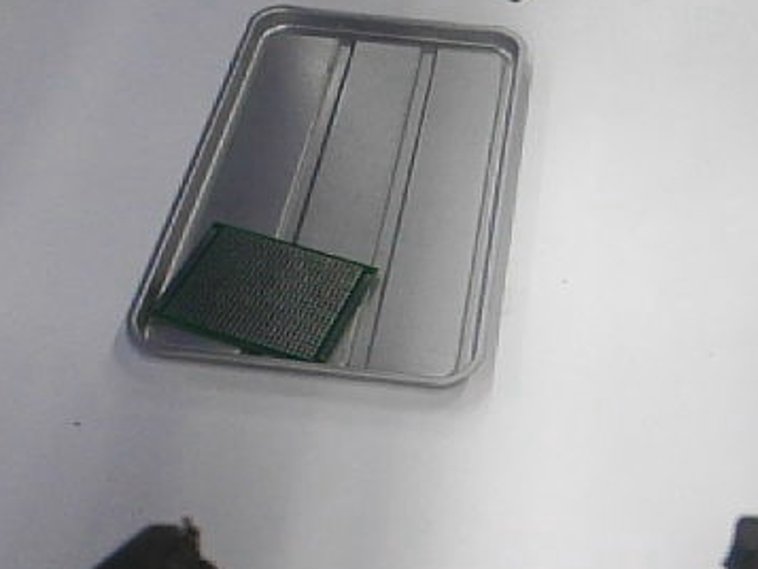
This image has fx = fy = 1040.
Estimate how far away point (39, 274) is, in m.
0.450
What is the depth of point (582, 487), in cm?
39.3
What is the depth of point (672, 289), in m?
0.454
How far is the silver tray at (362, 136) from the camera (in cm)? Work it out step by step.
Real size ≈ 14.9 cm
Edges: (186, 176), (509, 212)
Size in pixels = √((509 − 186)² + (212 − 176)²) = 325 px
Depth = focal length × real size / size in pixels = 1040 × 14.9 / 325 = 47.7 cm
